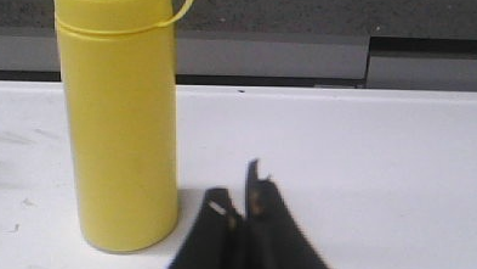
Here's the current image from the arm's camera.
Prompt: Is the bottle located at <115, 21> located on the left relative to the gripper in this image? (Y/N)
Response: Y

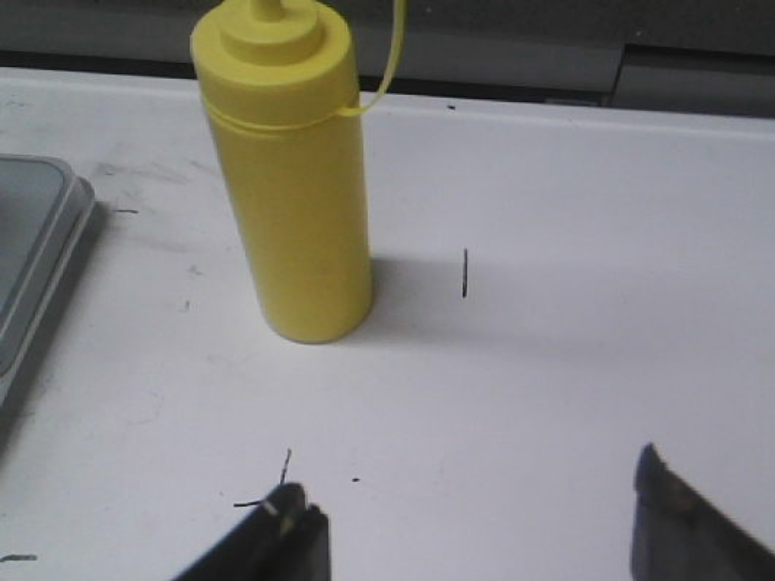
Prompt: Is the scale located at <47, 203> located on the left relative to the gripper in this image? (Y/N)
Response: Y

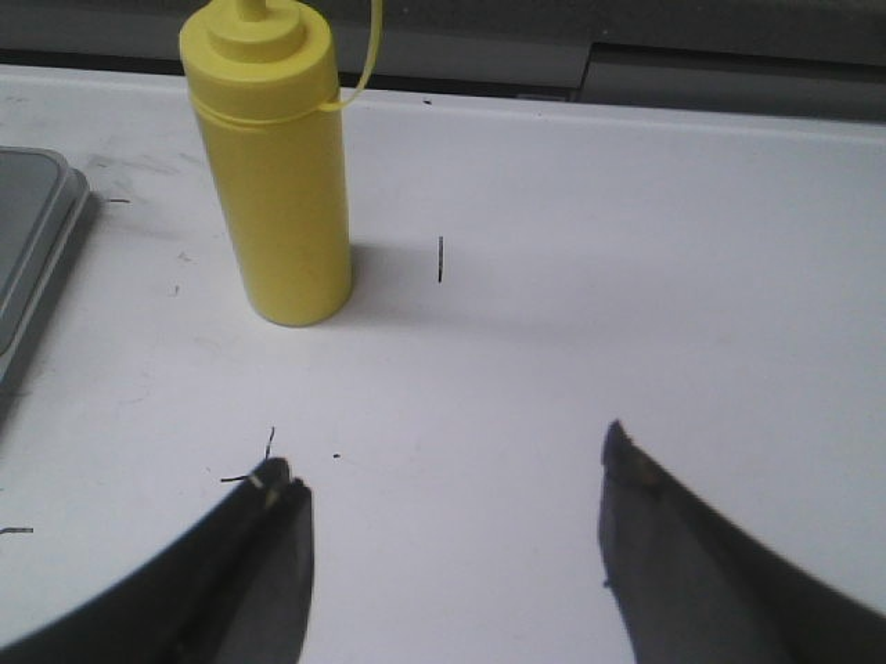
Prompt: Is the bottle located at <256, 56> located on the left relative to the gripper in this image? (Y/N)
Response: Y

